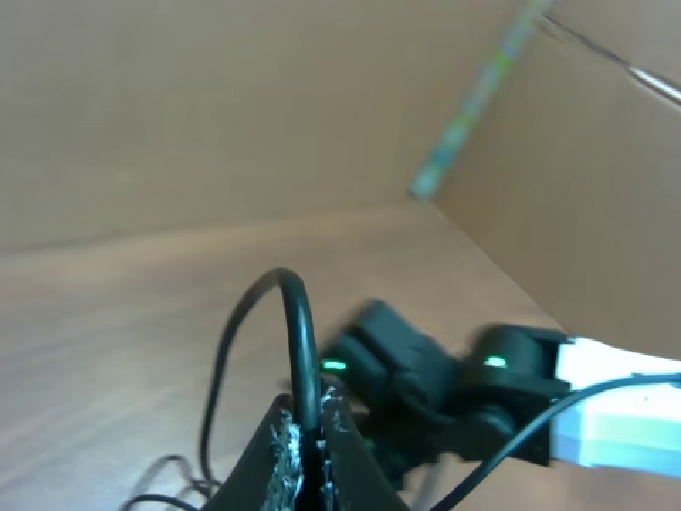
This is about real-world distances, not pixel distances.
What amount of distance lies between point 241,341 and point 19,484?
293 mm

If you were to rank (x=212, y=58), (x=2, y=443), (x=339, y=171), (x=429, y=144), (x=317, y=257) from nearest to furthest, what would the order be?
(x=2, y=443) → (x=212, y=58) → (x=317, y=257) → (x=339, y=171) → (x=429, y=144)

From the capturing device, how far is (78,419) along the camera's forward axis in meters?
0.480

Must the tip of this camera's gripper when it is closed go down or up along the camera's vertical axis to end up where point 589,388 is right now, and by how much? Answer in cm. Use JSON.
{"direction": "down", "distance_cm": 4.3}

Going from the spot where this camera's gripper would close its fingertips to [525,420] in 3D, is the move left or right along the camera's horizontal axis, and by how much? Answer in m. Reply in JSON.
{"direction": "right", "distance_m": 0.118}

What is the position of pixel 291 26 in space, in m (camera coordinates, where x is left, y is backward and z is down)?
(0.067, -0.618, -0.310)

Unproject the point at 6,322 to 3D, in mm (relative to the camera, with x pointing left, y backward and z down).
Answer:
(398, -524, 80)

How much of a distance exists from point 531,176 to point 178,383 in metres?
0.789

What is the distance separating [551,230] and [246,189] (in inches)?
24.27

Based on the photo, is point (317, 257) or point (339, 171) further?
point (339, 171)

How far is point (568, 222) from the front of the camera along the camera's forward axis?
0.931 m

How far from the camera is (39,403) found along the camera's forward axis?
47.4 cm

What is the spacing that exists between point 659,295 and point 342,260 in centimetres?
56.2

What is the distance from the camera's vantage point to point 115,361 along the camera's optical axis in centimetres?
54.4

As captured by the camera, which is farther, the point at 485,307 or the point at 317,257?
the point at 485,307

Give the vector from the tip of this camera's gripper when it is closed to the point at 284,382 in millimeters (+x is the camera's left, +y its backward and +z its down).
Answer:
(69, -510, 133)

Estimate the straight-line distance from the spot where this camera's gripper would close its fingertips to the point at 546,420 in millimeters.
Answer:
229

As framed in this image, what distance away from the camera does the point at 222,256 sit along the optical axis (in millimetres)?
745

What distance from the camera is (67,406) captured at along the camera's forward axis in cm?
48.5

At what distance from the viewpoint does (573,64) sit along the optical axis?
0.874m

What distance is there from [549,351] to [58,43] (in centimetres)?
53.8

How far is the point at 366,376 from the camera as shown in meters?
0.337

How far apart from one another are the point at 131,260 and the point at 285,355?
0.268 meters

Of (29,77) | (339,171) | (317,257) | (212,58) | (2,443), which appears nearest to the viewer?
(2,443)

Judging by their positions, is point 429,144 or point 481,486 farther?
point 429,144

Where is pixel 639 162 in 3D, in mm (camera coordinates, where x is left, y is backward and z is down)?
(-520, -827, -162)

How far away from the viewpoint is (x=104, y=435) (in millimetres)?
479
